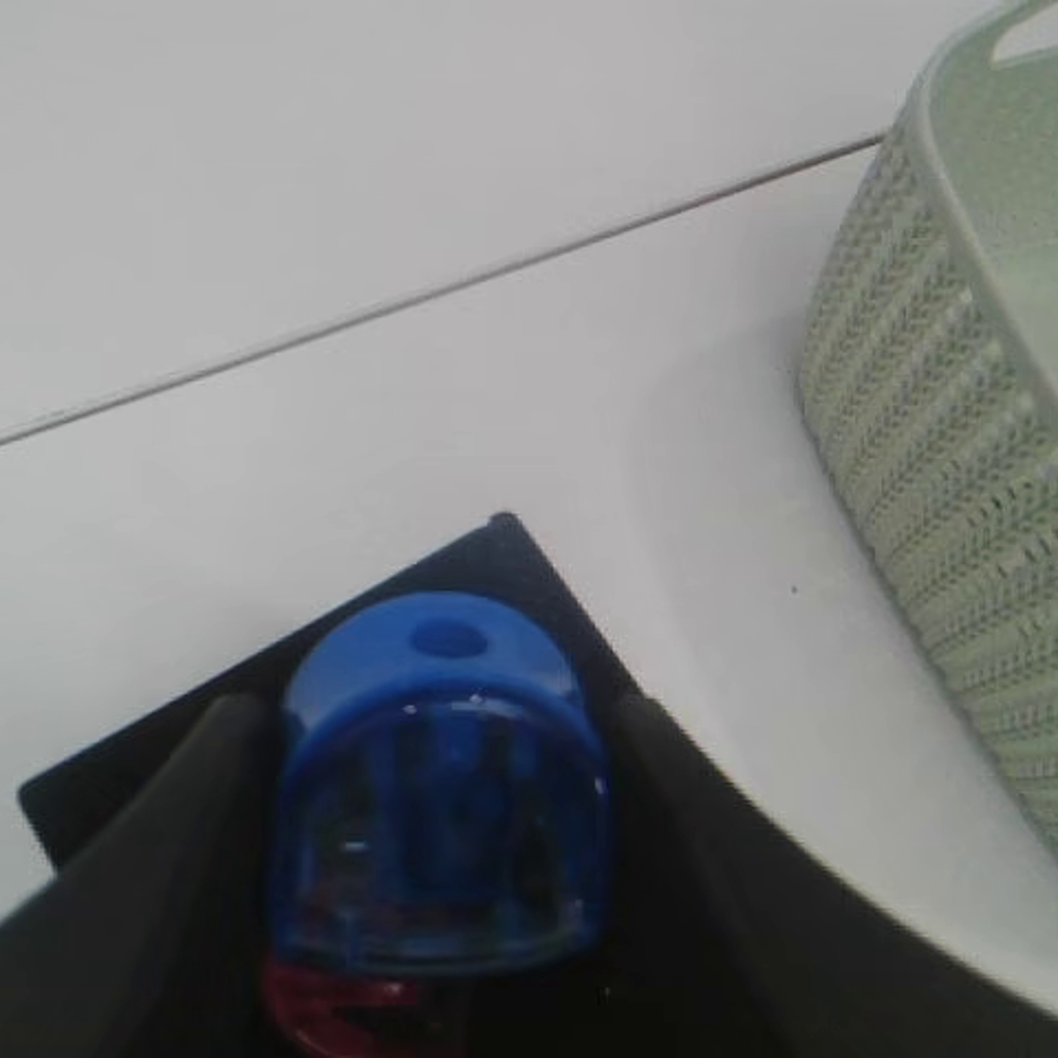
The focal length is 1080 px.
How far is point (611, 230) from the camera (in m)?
0.291
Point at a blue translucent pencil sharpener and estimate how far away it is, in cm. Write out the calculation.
Position in the image: (444, 825)
Edge pixels: (283, 778), (607, 794)
Size in pixels = sqrt((607 - 283)**2 + (794 - 778)**2) = 324 px
Actual size ~ 2.9 cm
Depth = focal length * actual size / size in pixels = 1080 * 2.9 / 324 = 9.7 cm
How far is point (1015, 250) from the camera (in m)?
0.289
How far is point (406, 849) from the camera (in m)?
0.092
